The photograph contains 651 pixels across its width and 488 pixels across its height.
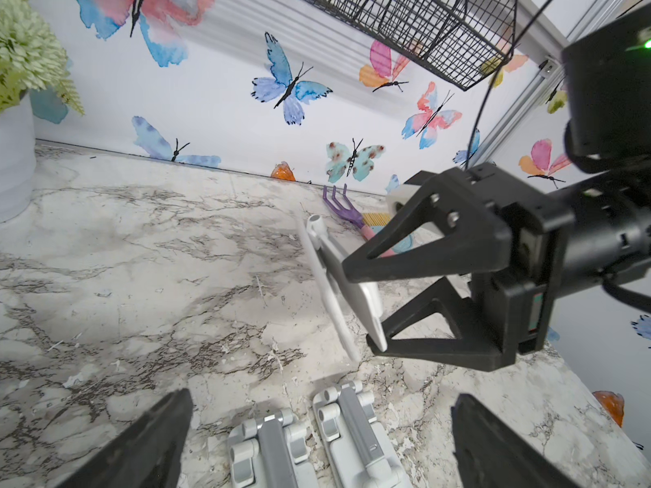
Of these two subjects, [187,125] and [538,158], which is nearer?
[187,125]

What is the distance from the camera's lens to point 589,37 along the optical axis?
0.409ft

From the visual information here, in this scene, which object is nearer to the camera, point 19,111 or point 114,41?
point 19,111

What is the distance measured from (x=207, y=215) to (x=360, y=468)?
344mm

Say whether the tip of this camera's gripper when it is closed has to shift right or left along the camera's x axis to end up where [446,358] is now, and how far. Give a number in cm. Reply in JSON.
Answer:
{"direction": "right", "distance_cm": 7.4}

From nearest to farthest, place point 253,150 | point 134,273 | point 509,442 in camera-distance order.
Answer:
point 509,442 < point 134,273 < point 253,150

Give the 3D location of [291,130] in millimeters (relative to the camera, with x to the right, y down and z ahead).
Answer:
(-66, -203, 528)

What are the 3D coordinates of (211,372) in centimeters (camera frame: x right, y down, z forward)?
(-11.3, 11.9, 26.5)

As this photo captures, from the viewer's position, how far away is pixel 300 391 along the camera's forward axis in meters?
0.291

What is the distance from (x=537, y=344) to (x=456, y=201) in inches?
3.43

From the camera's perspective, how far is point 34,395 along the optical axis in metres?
0.200

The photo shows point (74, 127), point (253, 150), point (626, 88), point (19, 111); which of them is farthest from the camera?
point (253, 150)

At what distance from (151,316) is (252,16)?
1.295 feet

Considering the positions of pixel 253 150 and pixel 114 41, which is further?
pixel 253 150

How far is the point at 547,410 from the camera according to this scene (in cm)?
44.4

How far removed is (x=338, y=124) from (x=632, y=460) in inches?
29.00

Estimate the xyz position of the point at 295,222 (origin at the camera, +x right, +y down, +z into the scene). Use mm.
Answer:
(-53, -35, 478)

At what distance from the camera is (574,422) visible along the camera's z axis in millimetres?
451

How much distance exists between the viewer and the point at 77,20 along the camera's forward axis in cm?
32.2

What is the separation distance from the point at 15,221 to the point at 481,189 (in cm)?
42.2

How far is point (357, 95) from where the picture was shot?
1.747ft

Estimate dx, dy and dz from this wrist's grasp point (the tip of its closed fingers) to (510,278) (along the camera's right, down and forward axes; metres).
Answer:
(0.089, -0.037, 0.036)

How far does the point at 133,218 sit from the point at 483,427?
1.300 ft

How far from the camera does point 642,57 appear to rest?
0.113m

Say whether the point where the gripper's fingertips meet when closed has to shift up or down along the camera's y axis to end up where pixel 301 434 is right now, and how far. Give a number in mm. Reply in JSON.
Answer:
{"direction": "down", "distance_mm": 111}

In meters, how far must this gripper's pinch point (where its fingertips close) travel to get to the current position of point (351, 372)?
0.259

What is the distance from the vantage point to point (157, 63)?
1.242ft
